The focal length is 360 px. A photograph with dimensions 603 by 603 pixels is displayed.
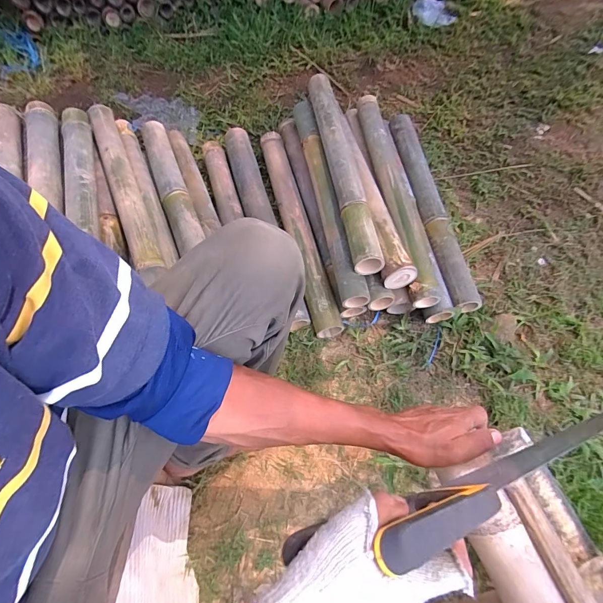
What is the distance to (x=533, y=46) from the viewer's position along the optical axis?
4.651 feet

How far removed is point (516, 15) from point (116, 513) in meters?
2.071

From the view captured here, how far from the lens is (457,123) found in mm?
1170

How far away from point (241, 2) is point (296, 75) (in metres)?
0.499

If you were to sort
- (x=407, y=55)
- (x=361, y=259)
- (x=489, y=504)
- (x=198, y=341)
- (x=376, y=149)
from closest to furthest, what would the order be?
1. (x=489, y=504)
2. (x=198, y=341)
3. (x=361, y=259)
4. (x=376, y=149)
5. (x=407, y=55)

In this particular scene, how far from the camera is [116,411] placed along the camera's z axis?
292 mm

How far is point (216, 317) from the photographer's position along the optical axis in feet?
1.159

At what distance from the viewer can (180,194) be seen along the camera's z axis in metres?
0.844

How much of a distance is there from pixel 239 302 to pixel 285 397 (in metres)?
0.114

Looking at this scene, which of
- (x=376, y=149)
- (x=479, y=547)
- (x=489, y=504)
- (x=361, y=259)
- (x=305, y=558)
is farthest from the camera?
(x=376, y=149)

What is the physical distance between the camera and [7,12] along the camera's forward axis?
127.1cm

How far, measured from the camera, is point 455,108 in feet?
3.895

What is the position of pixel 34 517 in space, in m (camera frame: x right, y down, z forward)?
(-0.180, 0.145, 0.233)

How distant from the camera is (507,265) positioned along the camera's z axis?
35.70 inches

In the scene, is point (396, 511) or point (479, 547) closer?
point (396, 511)

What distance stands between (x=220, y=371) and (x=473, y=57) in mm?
1545

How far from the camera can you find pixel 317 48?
1335mm

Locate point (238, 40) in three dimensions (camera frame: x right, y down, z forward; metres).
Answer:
(-0.236, -0.962, 1.345)

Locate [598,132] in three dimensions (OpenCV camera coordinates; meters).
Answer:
(0.918, -0.524, 1.187)

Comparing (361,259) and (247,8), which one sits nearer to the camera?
(361,259)

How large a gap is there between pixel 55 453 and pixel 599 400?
3.011ft

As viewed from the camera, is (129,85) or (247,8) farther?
(247,8)

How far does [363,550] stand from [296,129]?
100.4cm
